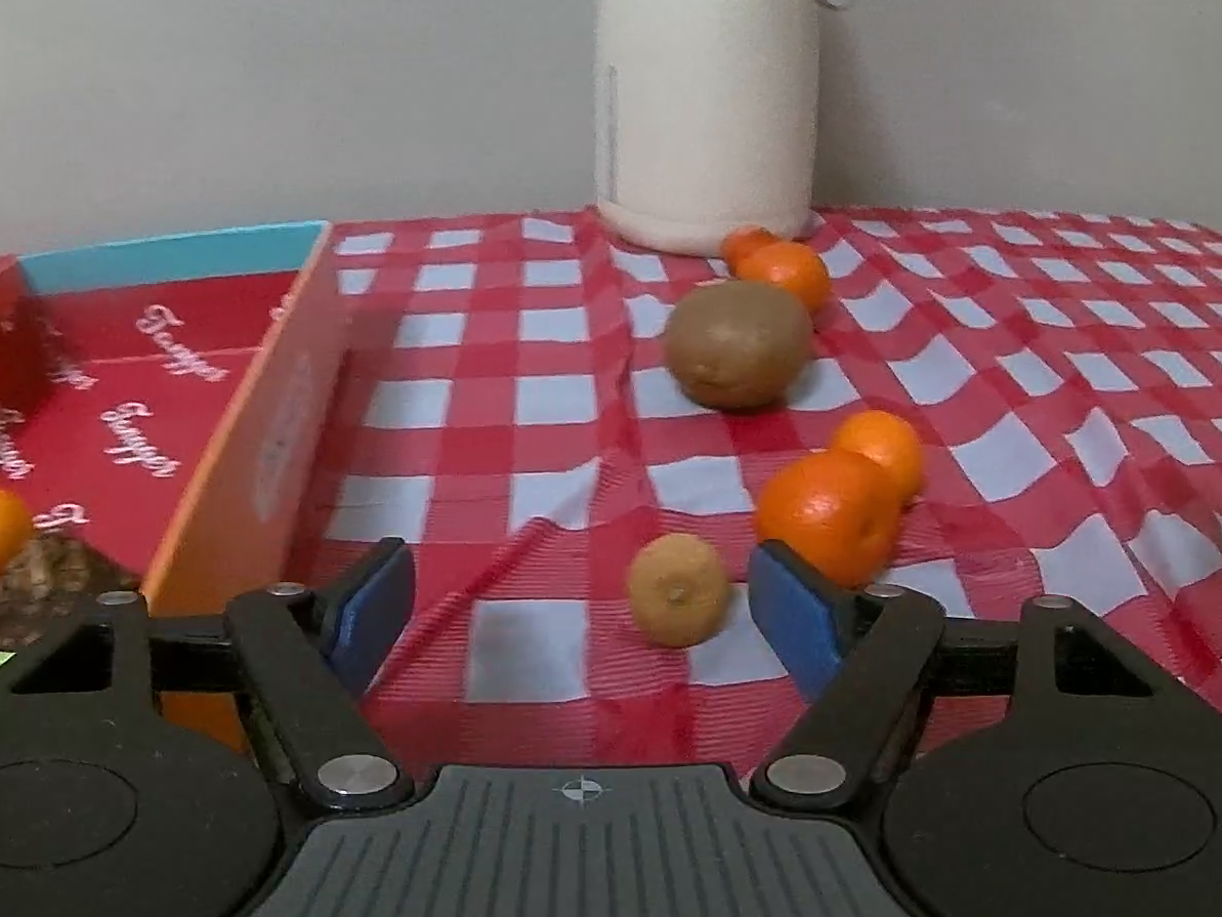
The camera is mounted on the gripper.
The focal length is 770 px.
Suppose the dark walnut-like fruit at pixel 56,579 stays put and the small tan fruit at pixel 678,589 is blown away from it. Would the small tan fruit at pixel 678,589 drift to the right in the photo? yes
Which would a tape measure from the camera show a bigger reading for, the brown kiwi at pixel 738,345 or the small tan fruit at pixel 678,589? the brown kiwi
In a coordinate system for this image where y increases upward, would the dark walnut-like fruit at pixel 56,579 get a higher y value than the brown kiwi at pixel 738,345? no
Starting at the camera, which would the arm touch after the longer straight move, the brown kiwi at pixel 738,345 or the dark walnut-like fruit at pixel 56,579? the brown kiwi
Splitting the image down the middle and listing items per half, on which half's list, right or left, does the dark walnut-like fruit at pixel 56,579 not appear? right
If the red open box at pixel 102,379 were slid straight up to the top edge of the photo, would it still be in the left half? yes
